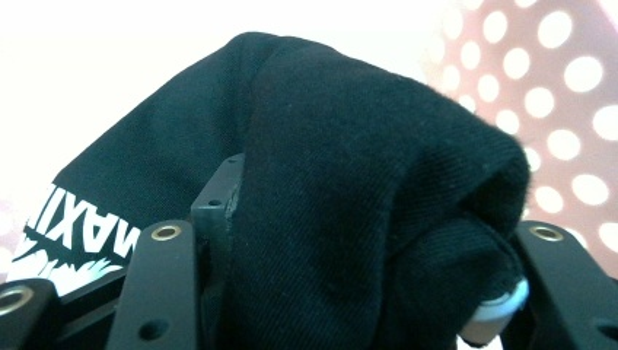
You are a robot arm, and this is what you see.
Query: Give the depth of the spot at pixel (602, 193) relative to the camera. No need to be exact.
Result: 0.09 m
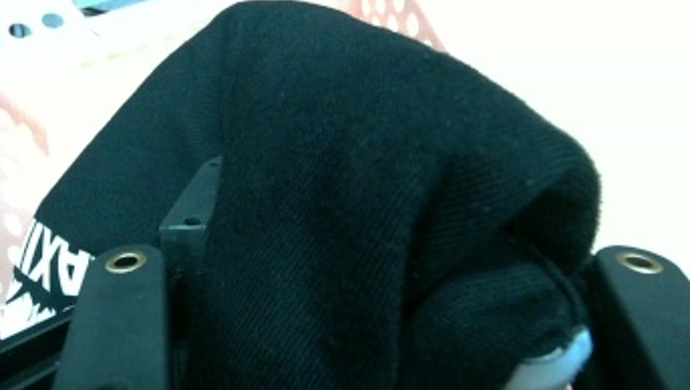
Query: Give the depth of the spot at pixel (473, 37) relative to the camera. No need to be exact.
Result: 0.27 m
